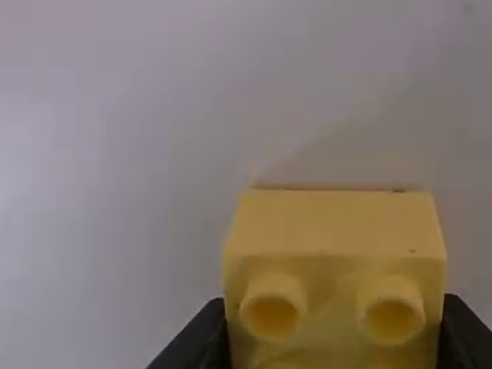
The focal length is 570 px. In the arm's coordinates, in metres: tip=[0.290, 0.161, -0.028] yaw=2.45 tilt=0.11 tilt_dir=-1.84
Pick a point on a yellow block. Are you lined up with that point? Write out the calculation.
Yellow block: at (334, 324)
Spot straight below the gripper: (336, 330)
Error right in the image ~ 0.000 m
Error up in the image ~ 0.011 m
Image right, in the arm's axes = (cos(yaw), sin(yaw)) = (cos(2.45), sin(2.45)) = (-0.770, 0.638)
Image up, in the arm's axes = (-sin(yaw), cos(yaw)) = (-0.638, -0.770)
Move = error right * image right + error up * image up = 0.000 * (-0.770, 0.638) + 0.011 * (-0.638, -0.770) = (-0.007, -0.008) m
Target = tip + move = (0.290, 0.161) + (-0.007, -0.008) = (0.283, 0.153) m
Length of the move = sqrt((-0.007)**2 + (-0.008)**2) = 0.011 m
Lined up (within 0.02 m)? 0.011 < 0.02, so yes
